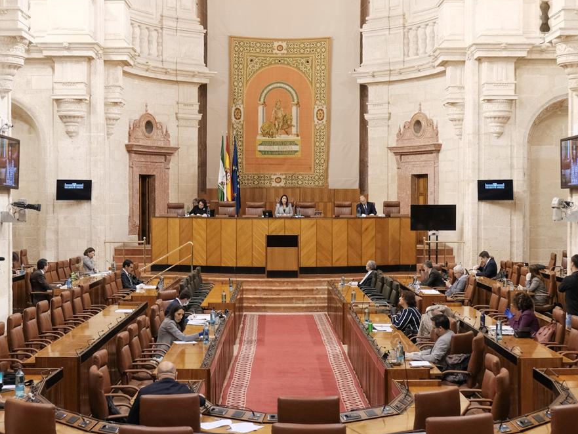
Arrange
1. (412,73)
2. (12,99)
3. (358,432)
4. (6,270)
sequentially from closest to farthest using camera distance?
(358,432), (6,270), (12,99), (412,73)

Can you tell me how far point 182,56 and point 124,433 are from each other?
18437 mm

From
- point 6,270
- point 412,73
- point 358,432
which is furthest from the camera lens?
point 412,73

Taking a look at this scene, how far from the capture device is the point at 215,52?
22.8m

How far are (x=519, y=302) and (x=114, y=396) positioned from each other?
460 cm

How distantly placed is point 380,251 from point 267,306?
3424 mm

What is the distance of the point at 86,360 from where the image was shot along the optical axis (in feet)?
25.7

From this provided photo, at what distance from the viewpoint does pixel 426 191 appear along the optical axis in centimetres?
2096

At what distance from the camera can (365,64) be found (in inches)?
871

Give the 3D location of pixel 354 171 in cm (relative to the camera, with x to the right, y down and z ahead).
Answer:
(199, -139, 2286)

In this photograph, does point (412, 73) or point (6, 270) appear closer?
point (6, 270)

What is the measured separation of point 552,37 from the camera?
11.0 m

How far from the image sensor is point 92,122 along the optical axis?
1835 centimetres

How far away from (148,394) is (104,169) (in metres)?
14.0

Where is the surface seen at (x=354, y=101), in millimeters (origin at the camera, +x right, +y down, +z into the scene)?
(1996, -3511, 22899)

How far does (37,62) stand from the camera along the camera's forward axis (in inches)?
704

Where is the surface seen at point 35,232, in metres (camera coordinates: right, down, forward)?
(-6.29, 0.39, 18.85)

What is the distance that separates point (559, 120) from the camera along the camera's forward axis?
18.0m

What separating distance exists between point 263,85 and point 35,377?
17302mm

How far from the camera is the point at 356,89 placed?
901 inches

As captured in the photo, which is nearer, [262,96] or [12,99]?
[12,99]

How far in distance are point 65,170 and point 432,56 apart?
9873 mm
